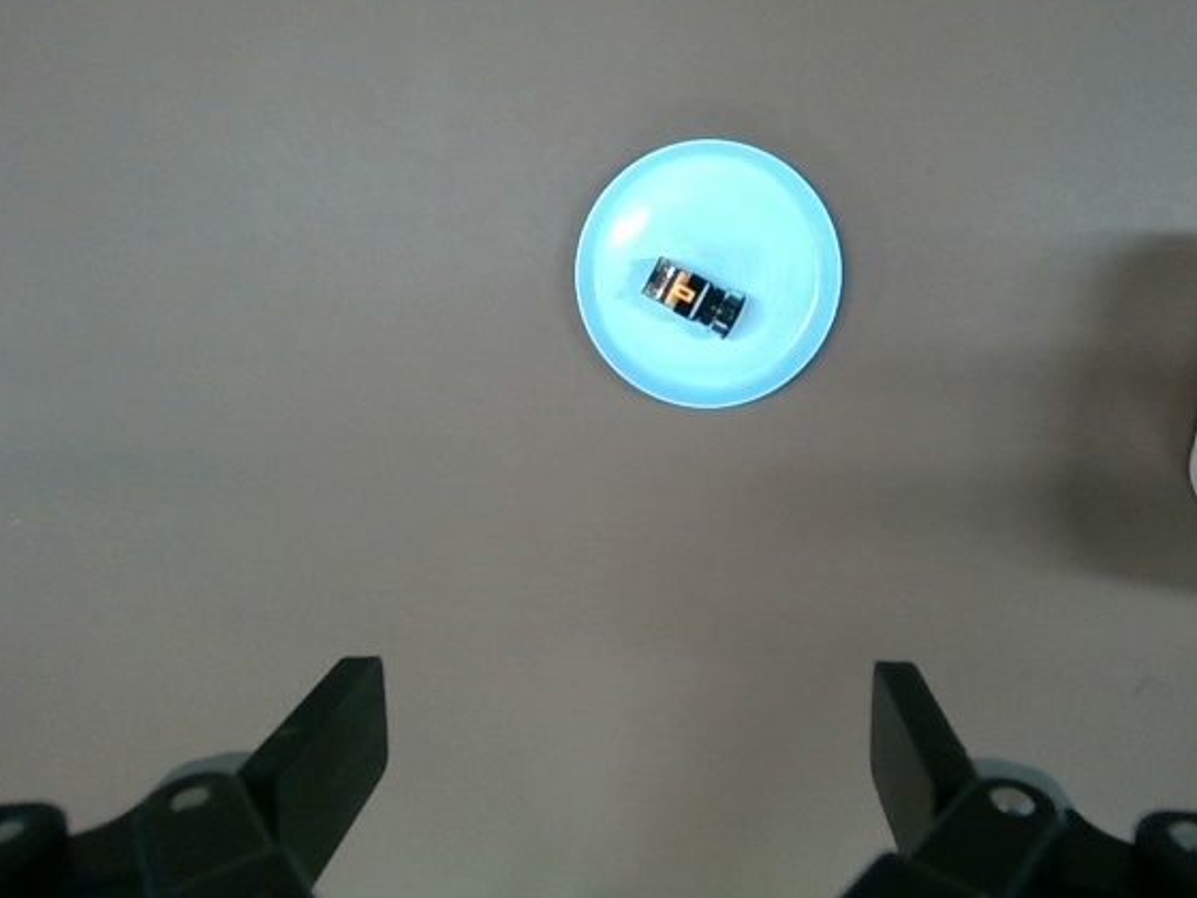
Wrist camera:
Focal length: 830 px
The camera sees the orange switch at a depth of 56 centimetres.
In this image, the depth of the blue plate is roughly 58 centimetres.
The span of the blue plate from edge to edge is 19 centimetres.
